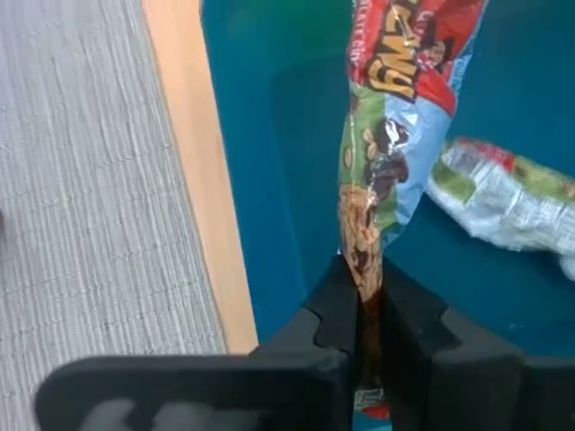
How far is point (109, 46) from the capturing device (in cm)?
24.7

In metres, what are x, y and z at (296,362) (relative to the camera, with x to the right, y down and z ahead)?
(0.001, 0.013, 0.035)

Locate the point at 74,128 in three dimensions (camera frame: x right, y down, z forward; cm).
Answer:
(-12.7, -5.2, 24.5)

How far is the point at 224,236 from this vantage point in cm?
22.0

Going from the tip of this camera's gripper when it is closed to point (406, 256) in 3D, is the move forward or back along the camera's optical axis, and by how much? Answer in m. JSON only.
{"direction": "forward", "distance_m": 0.088}

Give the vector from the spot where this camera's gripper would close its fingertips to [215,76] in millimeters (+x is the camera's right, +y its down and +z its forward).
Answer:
(-49, -73, 47)

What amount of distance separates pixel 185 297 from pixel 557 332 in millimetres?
191

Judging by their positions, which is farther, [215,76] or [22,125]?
[22,125]

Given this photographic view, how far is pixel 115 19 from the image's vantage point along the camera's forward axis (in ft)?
0.816

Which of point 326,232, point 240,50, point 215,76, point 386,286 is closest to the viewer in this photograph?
point 386,286

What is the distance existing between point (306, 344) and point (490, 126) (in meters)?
0.184

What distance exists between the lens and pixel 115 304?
0.740 feet

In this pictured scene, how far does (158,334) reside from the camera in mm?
219

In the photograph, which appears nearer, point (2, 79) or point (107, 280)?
point (107, 280)

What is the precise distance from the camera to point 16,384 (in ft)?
0.758

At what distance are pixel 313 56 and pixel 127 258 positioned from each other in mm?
154

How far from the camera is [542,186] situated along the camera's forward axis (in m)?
0.165

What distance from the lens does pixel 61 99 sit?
0.249m

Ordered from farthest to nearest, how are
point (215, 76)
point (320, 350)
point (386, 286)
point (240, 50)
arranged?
point (240, 50) → point (215, 76) → point (386, 286) → point (320, 350)

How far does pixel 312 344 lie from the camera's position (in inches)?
2.39

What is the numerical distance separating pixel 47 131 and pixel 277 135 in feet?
0.474

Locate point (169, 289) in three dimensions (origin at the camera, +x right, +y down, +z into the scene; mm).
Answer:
(-64, 41, 221)

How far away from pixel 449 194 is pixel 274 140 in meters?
0.094

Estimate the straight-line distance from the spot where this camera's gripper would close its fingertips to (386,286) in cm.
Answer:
2.6

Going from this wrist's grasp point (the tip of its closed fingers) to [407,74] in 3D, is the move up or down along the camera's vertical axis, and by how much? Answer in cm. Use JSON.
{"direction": "up", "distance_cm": 4.8}

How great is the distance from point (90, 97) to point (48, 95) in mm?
28

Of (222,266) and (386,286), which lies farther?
(222,266)
